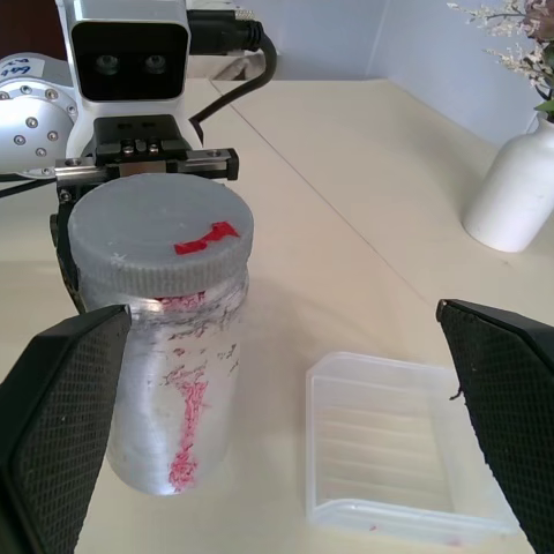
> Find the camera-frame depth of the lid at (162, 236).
About 0.120 m.
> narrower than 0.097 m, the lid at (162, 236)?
Yes.
